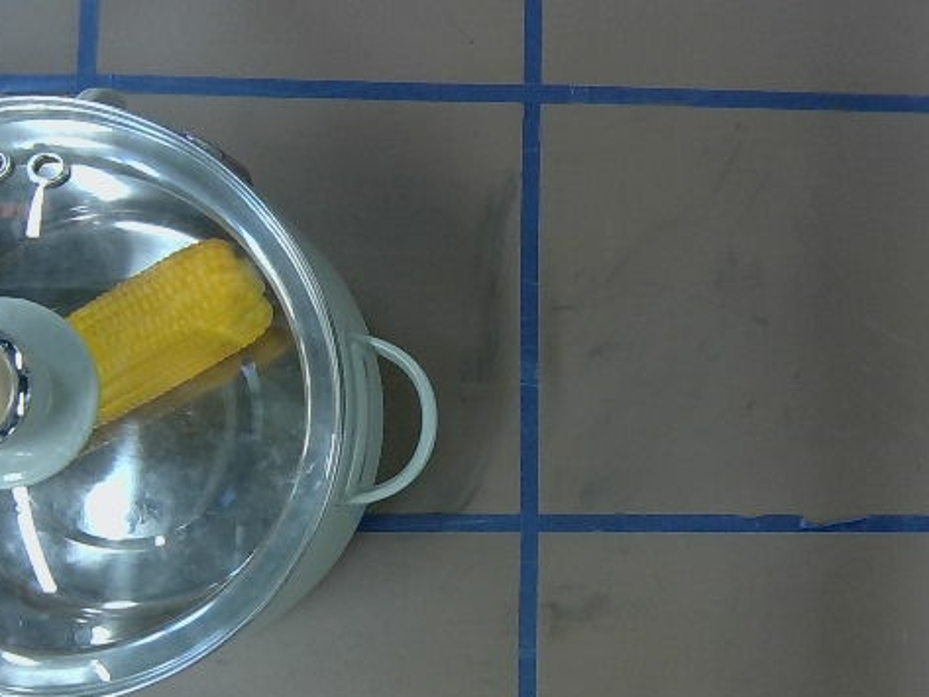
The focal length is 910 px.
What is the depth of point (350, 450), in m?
0.39
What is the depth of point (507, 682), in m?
0.50
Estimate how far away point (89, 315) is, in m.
0.41
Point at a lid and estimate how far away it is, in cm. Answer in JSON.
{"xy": [189, 568], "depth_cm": 42.9}
